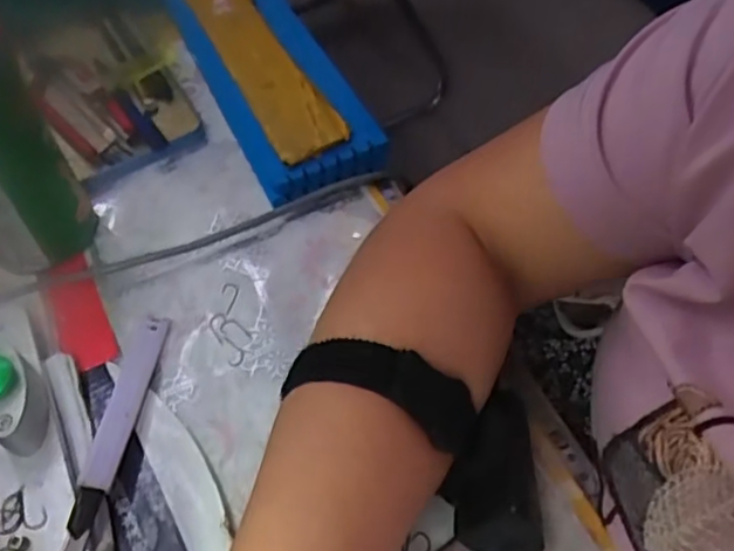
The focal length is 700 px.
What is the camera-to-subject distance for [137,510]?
1.090ft

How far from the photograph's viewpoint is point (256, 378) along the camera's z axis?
375 millimetres

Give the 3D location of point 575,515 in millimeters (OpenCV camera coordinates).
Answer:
(94, 108, 324)

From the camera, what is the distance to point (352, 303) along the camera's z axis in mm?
289

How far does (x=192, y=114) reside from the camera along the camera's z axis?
1.576 ft

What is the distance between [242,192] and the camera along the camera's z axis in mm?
447

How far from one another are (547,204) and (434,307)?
0.216ft

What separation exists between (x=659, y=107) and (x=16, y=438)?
0.318m

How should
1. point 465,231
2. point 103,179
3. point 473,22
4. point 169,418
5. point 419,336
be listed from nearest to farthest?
1. point 419,336
2. point 465,231
3. point 169,418
4. point 103,179
5. point 473,22

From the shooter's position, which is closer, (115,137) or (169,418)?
(169,418)

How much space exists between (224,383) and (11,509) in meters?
0.114

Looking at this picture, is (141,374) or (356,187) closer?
(141,374)

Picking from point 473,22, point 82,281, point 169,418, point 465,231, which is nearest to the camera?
point 465,231

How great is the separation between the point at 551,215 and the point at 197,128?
26.6 centimetres

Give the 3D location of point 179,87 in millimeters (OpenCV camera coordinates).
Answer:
(-136, -137, 500)

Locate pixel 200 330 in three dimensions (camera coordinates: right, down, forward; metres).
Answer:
(-0.094, 0.030, 0.392)

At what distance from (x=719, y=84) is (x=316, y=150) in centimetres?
23.9

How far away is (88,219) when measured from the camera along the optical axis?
0.420m

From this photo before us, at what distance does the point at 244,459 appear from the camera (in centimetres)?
34.9

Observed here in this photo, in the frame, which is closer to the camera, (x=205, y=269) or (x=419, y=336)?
(x=419, y=336)

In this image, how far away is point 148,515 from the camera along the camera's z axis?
330mm

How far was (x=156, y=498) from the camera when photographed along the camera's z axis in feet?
1.098

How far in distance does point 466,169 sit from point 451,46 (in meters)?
0.919
